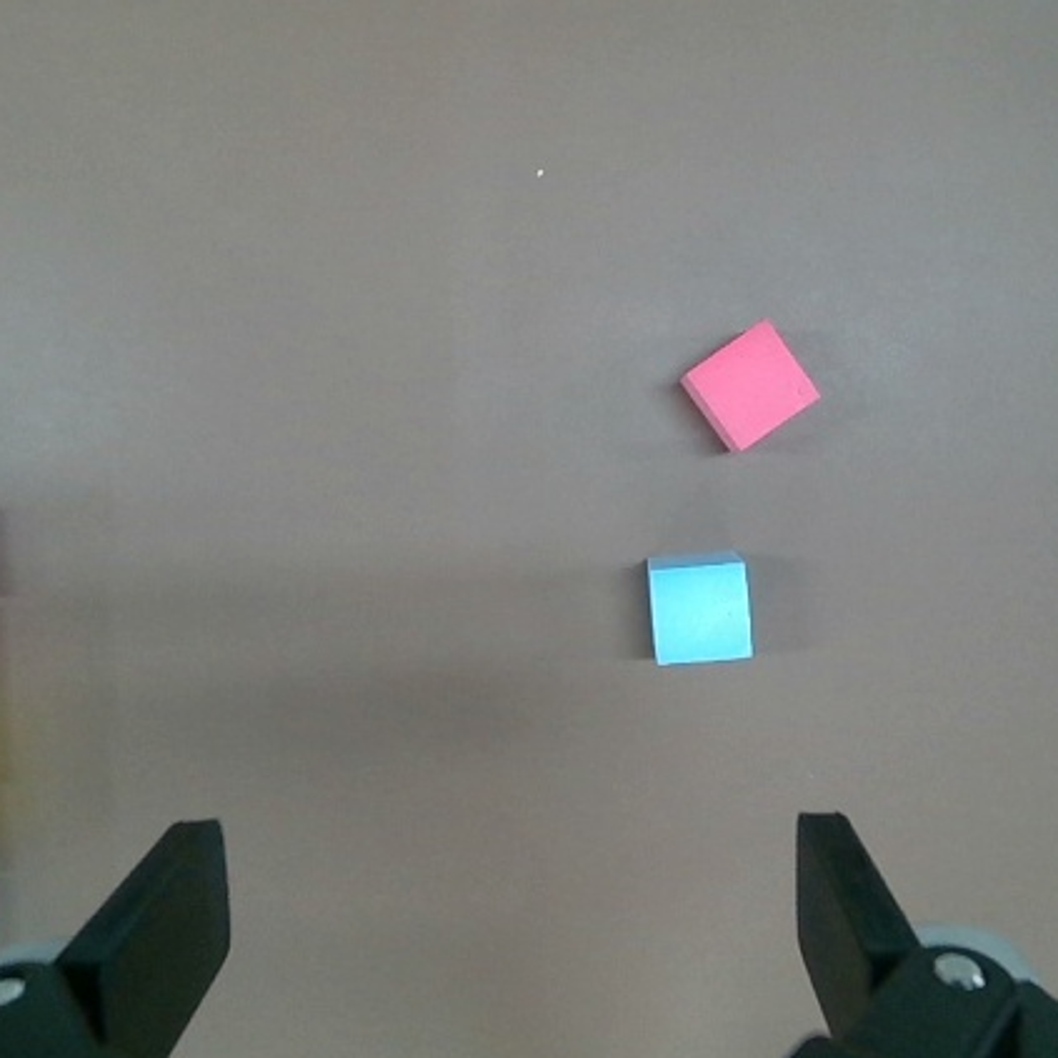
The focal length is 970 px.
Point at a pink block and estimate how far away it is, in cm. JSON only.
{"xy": [751, 388], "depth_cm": 59.2}
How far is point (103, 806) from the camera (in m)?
0.683
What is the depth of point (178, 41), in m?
0.655
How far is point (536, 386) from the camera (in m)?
0.655
